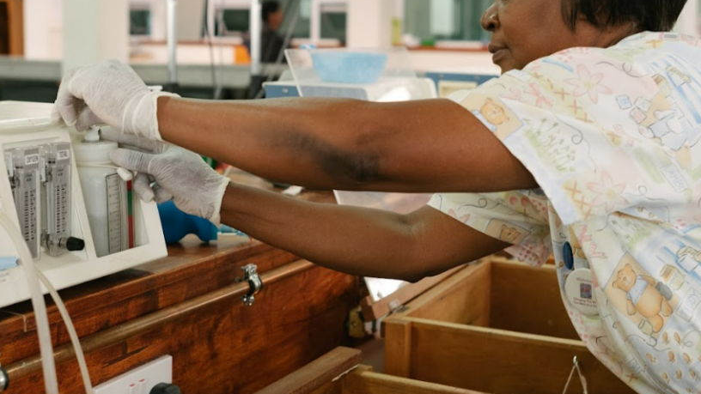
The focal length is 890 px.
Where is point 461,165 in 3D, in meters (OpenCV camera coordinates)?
(0.11, -0.03, 0.85)

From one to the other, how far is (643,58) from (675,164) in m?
0.11

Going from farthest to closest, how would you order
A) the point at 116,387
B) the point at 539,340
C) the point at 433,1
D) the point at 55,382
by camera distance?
the point at 433,1 → the point at 539,340 → the point at 116,387 → the point at 55,382

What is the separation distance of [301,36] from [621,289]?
34.1 feet

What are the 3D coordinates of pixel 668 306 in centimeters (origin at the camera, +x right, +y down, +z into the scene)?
(34, 12, 96)

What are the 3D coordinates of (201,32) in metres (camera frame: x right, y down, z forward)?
(-1.49, -1.65, 8.89)

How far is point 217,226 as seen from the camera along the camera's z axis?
130cm

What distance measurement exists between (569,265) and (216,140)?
0.48 m

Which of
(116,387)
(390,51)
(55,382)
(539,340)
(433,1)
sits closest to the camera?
(55,382)

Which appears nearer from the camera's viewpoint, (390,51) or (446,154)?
(446,154)

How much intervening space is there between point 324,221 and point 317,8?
9.89 m

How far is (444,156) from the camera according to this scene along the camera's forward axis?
84cm

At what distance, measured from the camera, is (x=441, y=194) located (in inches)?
47.2

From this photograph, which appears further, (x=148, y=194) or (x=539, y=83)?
(x=148, y=194)

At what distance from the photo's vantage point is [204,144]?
87 cm

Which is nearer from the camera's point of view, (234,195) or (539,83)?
(539,83)

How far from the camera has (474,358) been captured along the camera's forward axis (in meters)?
1.40

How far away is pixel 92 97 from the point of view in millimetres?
922

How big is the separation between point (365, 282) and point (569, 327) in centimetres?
45

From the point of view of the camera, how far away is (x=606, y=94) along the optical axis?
0.87 m

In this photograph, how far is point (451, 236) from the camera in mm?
1199

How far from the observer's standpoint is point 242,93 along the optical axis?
16.3 ft

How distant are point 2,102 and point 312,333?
24.7 inches
